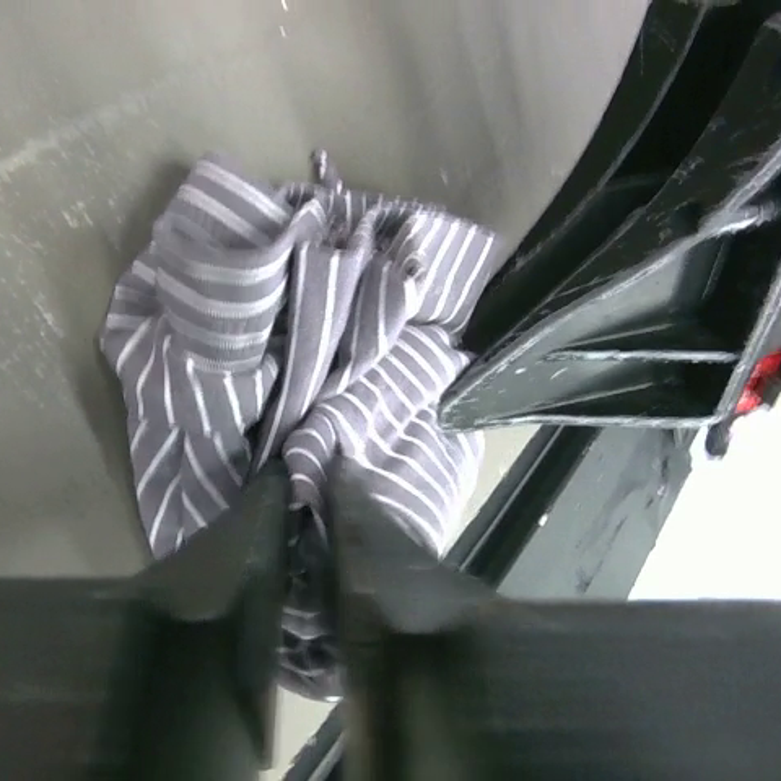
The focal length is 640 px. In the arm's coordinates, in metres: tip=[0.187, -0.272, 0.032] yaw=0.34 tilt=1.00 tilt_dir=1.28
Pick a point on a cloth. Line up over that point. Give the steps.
Cloth: pixel (285, 321)
Where the gripper would land: (247, 457)
Gap right in the image: about -0.007 m, after correcting for the viewing angle (in raw pixels, the point is right of the landing spot)
Gap up in the image: about 0.035 m
Image right, in the arm's axes = (cos(yaw), sin(yaw)) = (cos(0.34), sin(0.34)) = (0.943, 0.333)
Image up, in the arm's axes = (-sin(yaw), cos(yaw)) = (-0.333, 0.943)
Move = gap right * image right + gap up * image up = -0.007 * (0.943, 0.333) + 0.035 * (-0.333, 0.943) = (-0.018, 0.031) m
Goal = tip + move = (0.187, -0.272) + (-0.018, 0.031) = (0.169, -0.241) m
Distance to move = sqrt((-0.018)^2 + 0.031^2) = 0.036 m
Lined up already (within 0.02 m)? 0.036 >= 0.02, so no
